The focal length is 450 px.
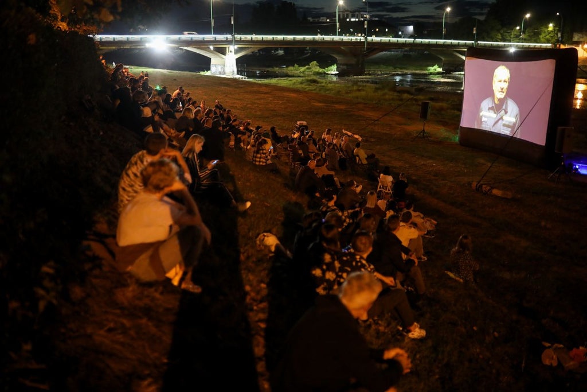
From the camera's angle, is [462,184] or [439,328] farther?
[462,184]

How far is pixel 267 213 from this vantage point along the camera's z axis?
757cm

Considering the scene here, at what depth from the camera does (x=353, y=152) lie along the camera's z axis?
45.0 feet

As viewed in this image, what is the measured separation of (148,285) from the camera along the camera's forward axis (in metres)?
4.30

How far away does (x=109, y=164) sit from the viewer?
6.79 metres

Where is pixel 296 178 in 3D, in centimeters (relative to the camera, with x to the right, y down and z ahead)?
(6, -39, 1000)

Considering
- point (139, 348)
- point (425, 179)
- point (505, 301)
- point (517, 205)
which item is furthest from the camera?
point (425, 179)

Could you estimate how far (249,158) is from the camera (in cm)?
1155

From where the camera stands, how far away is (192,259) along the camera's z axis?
4227 millimetres

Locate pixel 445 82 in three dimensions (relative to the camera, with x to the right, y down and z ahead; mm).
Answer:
(20339, -15092, 60562)

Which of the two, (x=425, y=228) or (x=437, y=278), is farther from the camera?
(x=425, y=228)

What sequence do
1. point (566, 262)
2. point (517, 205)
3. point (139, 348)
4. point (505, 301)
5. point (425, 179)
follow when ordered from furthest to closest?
point (425, 179)
point (517, 205)
point (566, 262)
point (505, 301)
point (139, 348)

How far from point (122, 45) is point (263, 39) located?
85.1 ft

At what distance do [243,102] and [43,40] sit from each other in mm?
21818

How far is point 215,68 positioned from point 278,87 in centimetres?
3480

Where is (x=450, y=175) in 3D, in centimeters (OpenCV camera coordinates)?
(488, -62, 1405)

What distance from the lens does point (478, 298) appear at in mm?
6309

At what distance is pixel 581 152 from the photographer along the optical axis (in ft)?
55.3

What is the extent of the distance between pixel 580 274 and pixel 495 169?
26.1 ft

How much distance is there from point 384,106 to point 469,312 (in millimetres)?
25478

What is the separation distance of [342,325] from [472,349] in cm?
311

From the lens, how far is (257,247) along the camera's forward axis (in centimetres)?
612
